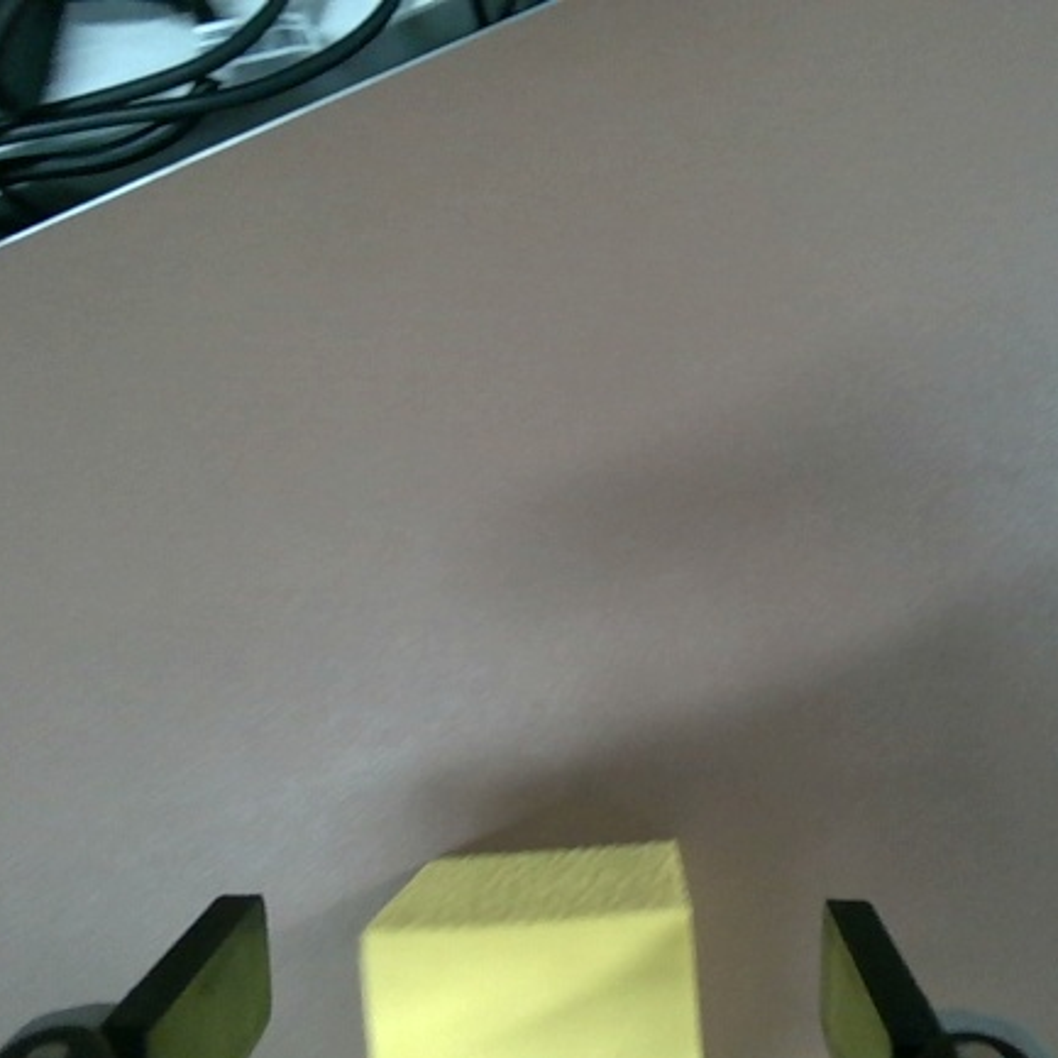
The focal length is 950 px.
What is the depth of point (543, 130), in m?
0.240
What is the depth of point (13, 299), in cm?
24.1
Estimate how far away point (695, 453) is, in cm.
23.4
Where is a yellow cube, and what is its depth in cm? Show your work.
Location: (531, 1000)
Edge pixels: (365, 1028), (696, 1005)
Apparent span = sqrt((696 - 365)**2 + (1028 - 1005)**2) = 332 px
Real span ~ 6.0 cm
Distance from the camera = focal length * real span / apparent span = 950 * 6.0 / 332 = 17.2 cm
